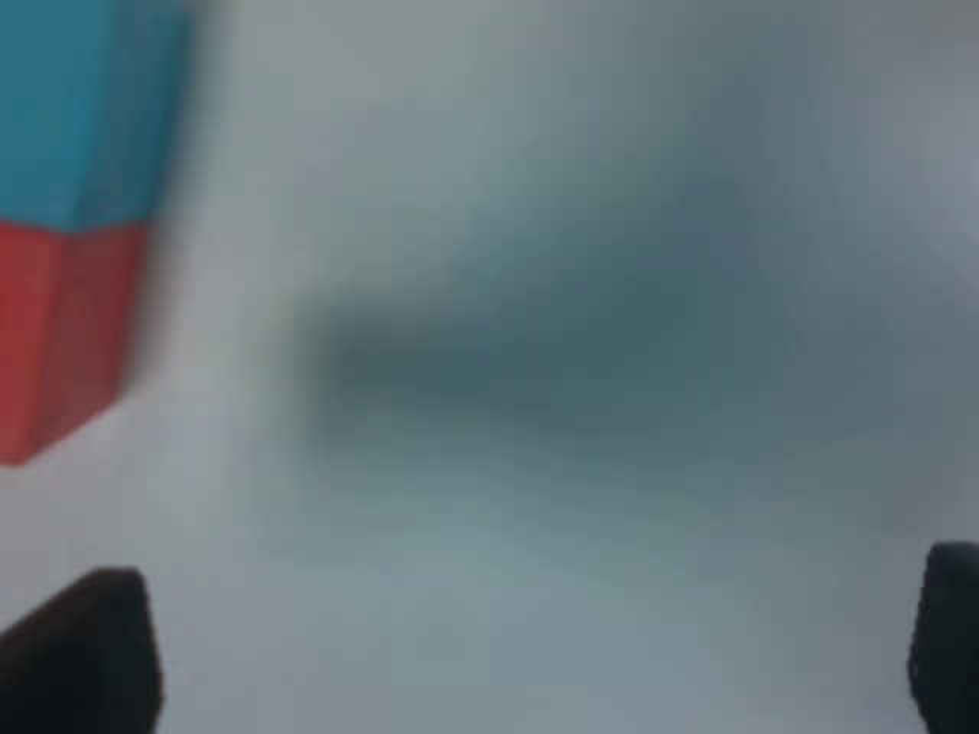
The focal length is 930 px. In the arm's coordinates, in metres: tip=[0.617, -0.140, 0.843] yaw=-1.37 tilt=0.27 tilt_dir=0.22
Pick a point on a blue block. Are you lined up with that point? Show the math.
Blue block: at (89, 130)
Where the gripper would land: (495, 467)
Gap right in the picture ~ -0.068 m
Gap up in the picture ~ 0.064 m
Picture right, in the arm's axes = (cos(yaw), sin(yaw)) = (cos(-1.37), sin(-1.37)) = (0.199, -0.980)
Picture up, in the arm's axes = (-sin(yaw), cos(yaw)) = (0.980, 0.199)
Move = gap right * picture right + gap up * picture up = -0.068 * (0.199, -0.980) + 0.064 * (0.980, 0.199) = (0.049, 0.079) m
New position = tip + move = (0.617, -0.140) + (0.049, 0.079) = (0.666, -0.061) m
Distance to move = sqrt(0.049**2 + 0.079**2) = 0.093 m
Lined up (within 0.02 m)? 0.093 >= 0.02, so no
